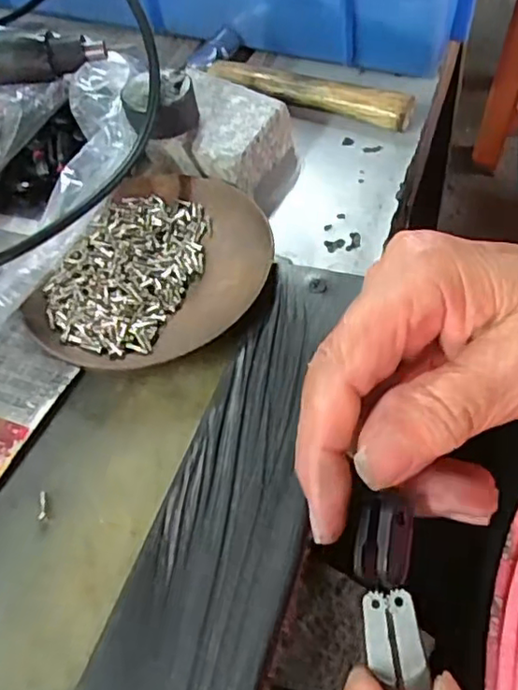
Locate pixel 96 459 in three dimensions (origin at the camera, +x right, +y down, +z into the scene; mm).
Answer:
(-63, 43, 249)

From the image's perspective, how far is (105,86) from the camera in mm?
328

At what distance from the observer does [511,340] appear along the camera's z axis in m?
0.165

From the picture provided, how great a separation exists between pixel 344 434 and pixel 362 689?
5.9cm

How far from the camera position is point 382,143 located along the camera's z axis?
0.341 m

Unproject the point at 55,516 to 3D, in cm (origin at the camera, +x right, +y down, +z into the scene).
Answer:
(-7.4, 6.1, 23.8)

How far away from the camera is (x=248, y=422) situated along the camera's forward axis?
0.786 ft

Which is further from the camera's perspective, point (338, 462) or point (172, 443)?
point (172, 443)

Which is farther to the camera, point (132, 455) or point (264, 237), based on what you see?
point (264, 237)

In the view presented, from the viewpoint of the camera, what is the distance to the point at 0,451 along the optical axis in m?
0.252

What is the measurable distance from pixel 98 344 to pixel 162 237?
0.067 m

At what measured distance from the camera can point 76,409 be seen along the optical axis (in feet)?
0.859

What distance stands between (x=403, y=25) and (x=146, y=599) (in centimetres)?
32.2

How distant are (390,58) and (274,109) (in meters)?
0.103

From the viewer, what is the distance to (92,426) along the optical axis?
257 mm

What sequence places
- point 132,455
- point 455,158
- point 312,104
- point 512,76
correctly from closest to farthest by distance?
point 132,455 < point 312,104 < point 512,76 < point 455,158

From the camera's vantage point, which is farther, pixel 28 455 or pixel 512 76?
pixel 512 76

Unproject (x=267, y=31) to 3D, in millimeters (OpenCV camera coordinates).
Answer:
(6, -212, 392)

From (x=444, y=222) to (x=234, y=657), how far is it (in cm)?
101.2

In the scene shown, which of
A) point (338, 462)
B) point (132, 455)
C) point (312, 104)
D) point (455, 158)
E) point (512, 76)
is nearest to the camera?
point (338, 462)

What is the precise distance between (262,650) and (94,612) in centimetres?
5.8

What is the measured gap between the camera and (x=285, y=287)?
271mm

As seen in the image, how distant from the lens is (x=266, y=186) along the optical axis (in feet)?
1.070
